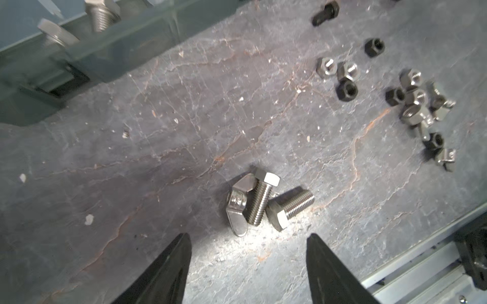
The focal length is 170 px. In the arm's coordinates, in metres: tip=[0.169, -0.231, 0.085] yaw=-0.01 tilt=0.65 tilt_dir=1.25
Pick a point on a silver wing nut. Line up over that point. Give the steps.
Silver wing nut: at (237, 207)
Spot straight below the gripper: (229, 216)
Error right in the image ≈ 0.008 m
Error up in the image ≈ 0.007 m
Image right, in the arm's axes = (cos(yaw), sin(yaw)) = (cos(-0.01), sin(-0.01)) = (1.000, -0.010)
Image up, in the arm's axes = (-sin(yaw), cos(yaw)) = (0.010, 1.000)
Move = error right * image right + error up * image up = 0.008 * (1.000, -0.010) + 0.007 * (0.010, 1.000) = (0.008, 0.007) m
New position = tip + move = (0.169, -0.231) + (0.008, 0.007) = (0.177, -0.224) m
Length of the move = sqrt(0.008^2 + 0.007^2) = 0.011 m
Already lined up (within 0.02 m)? 0.011 < 0.02, so yes
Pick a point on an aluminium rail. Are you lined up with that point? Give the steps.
Aluminium rail: at (411, 266)
Spot straight below the gripper: (229, 216)
Error right in the image ≈ 0.229 m
Error up in the image ≈ -0.071 m
Image right, in the arm's axes = (cos(yaw), sin(yaw)) = (cos(-0.01), sin(-0.01)) = (1.000, -0.010)
Image up, in the arm's axes = (-sin(yaw), cos(yaw)) = (0.010, 1.000)
Move = error right * image right + error up * image up = 0.229 * (1.000, -0.010) + (-0.071) * (0.010, 1.000) = (0.228, -0.073) m
New position = tip + move = (0.169, -0.231) + (0.228, -0.073) = (0.397, -0.304) m
Length of the move = sqrt(0.228^2 + (-0.073)^2) = 0.239 m
Lined up (within 0.02 m)? 0.239 >= 0.02, so no
